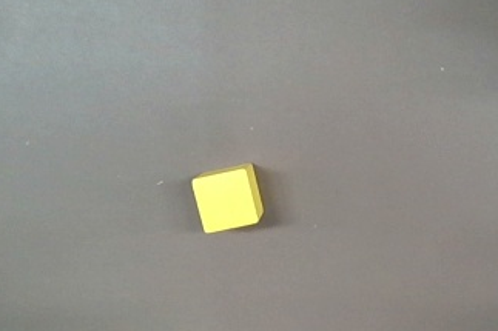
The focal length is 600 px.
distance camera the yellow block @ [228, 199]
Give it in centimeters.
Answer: 52.6
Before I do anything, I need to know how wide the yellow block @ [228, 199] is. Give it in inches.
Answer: 2.1
